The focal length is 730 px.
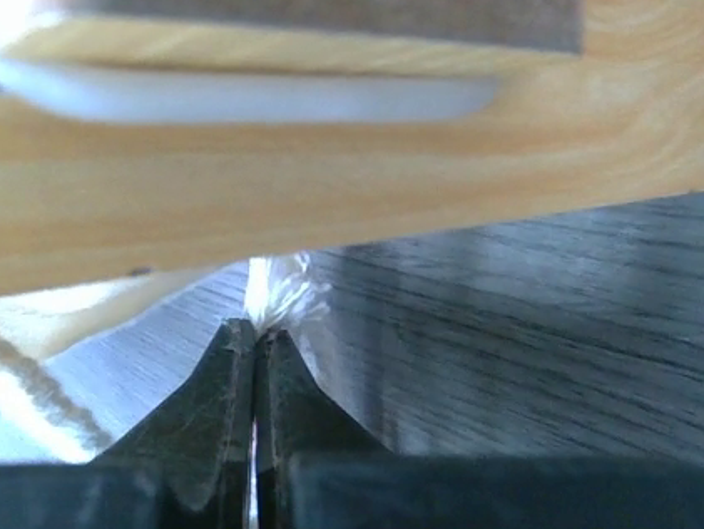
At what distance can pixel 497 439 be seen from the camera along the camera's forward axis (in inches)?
5.15

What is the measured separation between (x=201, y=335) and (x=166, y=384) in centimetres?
3.1

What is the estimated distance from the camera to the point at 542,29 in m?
0.044

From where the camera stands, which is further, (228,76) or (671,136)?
(671,136)

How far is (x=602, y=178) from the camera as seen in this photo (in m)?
0.066

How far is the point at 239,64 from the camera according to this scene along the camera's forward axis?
1.40 inches

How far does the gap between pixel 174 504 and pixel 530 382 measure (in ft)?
0.310

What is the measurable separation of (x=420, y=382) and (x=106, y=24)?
0.122 meters

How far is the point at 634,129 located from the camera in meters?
0.069

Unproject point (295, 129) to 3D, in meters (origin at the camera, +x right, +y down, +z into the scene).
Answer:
(-0.003, -0.008, 0.043)

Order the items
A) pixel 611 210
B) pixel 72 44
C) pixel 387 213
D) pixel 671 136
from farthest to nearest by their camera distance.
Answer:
pixel 611 210
pixel 671 136
pixel 387 213
pixel 72 44

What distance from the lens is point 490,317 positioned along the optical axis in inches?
5.04

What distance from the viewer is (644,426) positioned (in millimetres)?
110

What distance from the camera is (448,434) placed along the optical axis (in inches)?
5.46

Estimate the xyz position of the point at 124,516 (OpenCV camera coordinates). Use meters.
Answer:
(-0.011, 0.012, 0.033)

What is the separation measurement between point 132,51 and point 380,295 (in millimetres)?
119

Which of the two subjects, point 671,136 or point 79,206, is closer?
point 79,206

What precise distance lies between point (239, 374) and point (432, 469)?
8.0 cm

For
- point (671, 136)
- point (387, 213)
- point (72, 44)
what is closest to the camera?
point (72, 44)

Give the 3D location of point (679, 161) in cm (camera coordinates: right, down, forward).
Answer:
(3.2, -1.0, 7.5)

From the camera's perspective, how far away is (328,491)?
0.034 m

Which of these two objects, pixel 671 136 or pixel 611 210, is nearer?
pixel 671 136
